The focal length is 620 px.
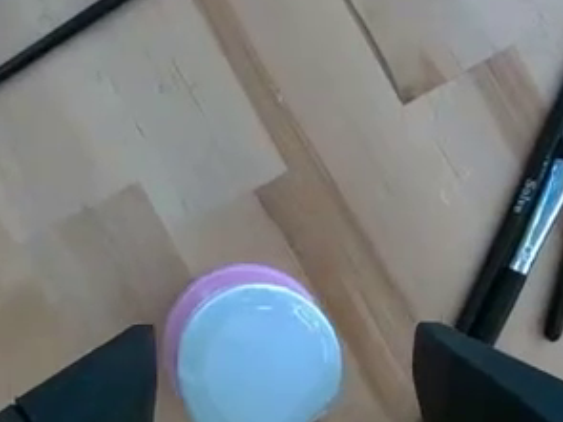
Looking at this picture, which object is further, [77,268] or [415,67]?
[415,67]

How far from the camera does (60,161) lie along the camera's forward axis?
0.19m

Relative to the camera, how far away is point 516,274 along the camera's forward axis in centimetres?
20.1

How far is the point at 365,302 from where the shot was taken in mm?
200

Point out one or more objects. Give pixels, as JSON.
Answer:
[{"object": "pale cap", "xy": [258, 363]}]

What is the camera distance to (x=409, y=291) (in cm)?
20.2

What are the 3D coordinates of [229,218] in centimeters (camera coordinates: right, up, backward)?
(-1.7, -0.3, -19.7)

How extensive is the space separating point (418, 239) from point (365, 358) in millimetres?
42

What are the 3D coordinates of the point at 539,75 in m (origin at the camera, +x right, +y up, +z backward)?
(0.086, 0.045, -0.215)

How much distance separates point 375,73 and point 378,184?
0.04m

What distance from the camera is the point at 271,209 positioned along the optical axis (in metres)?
0.20

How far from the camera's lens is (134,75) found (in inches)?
7.81

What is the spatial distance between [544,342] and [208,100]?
0.14m

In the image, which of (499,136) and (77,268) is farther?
(499,136)

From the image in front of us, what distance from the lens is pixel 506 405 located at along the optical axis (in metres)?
0.08

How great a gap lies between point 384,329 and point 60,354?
103 millimetres

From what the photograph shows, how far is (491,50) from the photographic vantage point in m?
0.21
